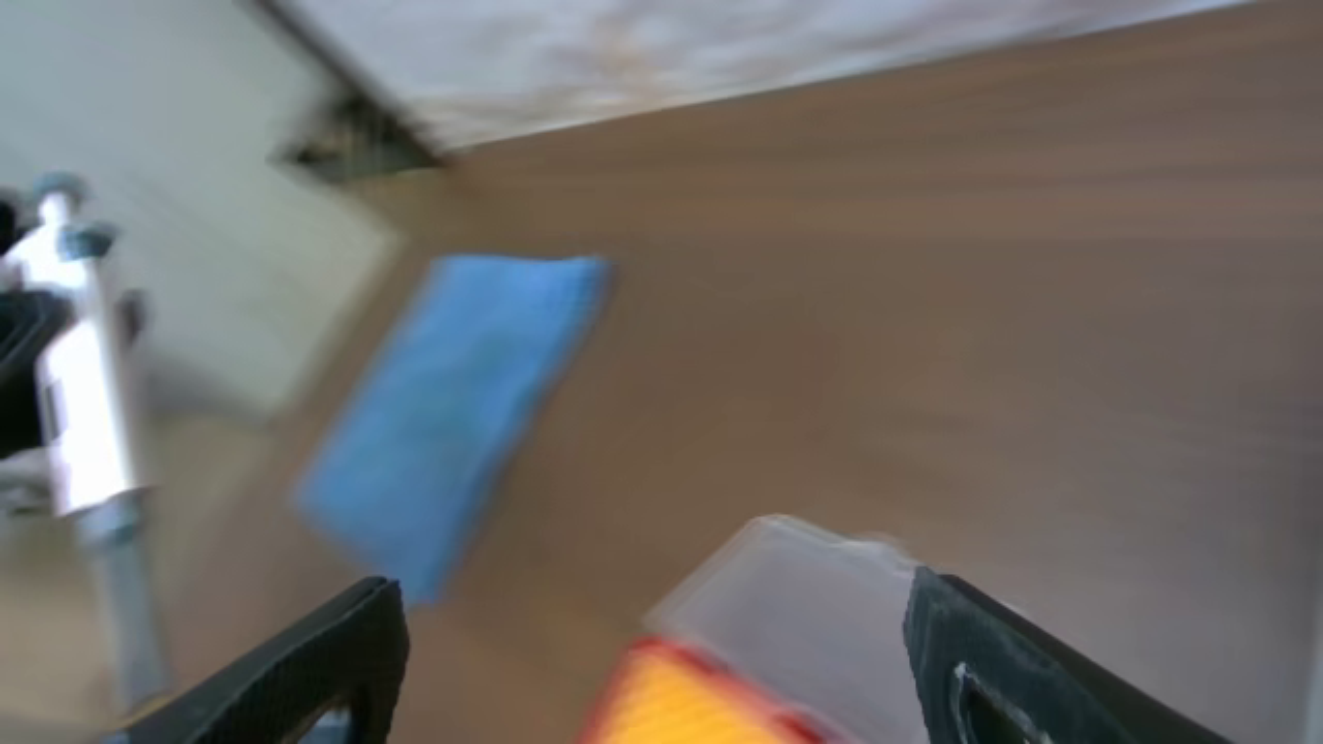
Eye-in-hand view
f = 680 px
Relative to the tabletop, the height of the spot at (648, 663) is 6 centimeters.
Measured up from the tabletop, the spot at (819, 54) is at 2 centimeters.
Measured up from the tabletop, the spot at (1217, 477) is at 0 centimeters.
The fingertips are 23 centimeters off the tabletop.
